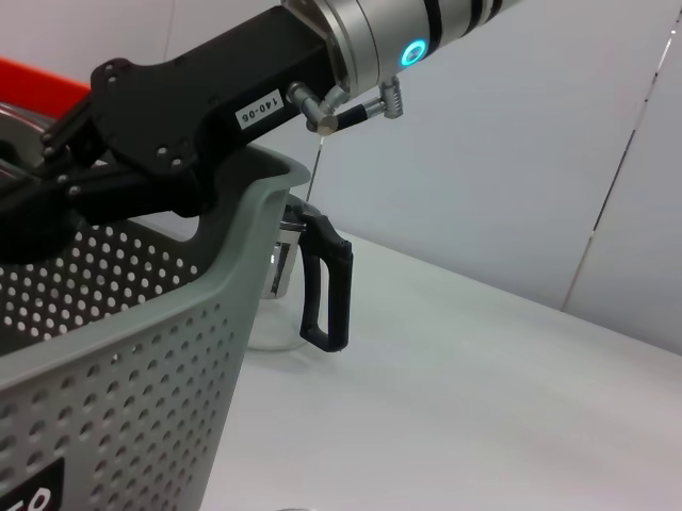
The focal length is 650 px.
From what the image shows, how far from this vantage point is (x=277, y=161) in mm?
313

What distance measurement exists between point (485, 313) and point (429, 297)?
6.8 centimetres

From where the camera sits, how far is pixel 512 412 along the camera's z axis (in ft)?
1.829

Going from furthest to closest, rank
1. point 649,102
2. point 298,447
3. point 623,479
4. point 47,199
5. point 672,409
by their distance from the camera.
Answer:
1. point 649,102
2. point 672,409
3. point 623,479
4. point 298,447
5. point 47,199

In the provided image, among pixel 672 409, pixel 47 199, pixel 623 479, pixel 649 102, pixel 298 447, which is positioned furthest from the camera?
pixel 649 102

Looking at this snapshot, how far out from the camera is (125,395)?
0.722 feet

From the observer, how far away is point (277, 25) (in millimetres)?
280

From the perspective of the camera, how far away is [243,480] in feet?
1.259

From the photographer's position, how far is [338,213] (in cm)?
95.0

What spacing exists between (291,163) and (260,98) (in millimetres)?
44

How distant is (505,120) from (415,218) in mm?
178

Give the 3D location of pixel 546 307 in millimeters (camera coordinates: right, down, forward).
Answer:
(280, 62, 861)

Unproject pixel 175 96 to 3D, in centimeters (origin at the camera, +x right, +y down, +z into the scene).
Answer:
(-6.6, -6.8, 27.0)

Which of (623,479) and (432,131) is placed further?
(432,131)

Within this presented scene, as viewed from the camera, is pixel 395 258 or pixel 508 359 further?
pixel 395 258

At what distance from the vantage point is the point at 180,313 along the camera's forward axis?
220mm

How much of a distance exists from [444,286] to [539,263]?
0.151 meters

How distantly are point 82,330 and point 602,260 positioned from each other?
794mm

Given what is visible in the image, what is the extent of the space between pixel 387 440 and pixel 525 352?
282 millimetres

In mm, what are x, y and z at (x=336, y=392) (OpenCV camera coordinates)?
(2, 104, 508)

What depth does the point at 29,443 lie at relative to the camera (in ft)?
0.599

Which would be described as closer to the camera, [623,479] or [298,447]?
[298,447]

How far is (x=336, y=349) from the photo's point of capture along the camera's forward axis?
0.525m
